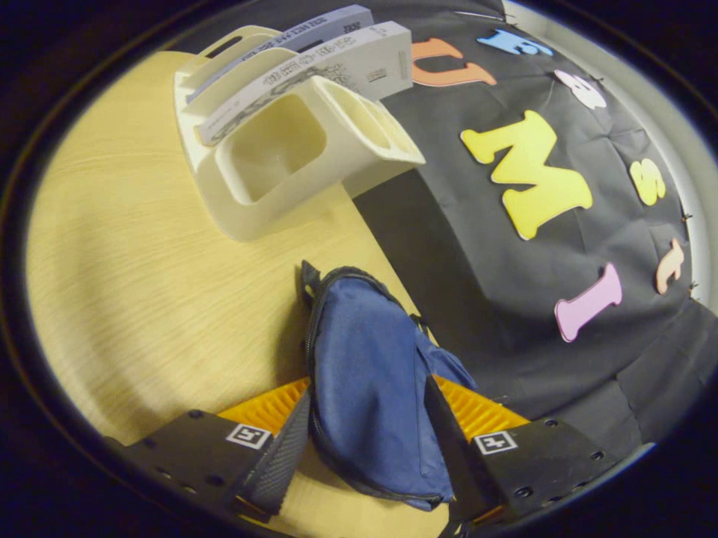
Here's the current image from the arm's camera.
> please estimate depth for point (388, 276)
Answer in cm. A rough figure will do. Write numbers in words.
fifty-seven centimetres
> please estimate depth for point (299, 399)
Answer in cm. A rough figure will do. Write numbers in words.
eleven centimetres
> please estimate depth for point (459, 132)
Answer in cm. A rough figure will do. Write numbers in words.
forty-eight centimetres
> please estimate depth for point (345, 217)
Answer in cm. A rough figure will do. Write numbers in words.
fifty centimetres
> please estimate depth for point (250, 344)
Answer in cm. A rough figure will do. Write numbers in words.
sixteen centimetres
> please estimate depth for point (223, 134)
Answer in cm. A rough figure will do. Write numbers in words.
seventeen centimetres
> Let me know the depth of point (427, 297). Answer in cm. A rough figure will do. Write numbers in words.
sixty-two centimetres
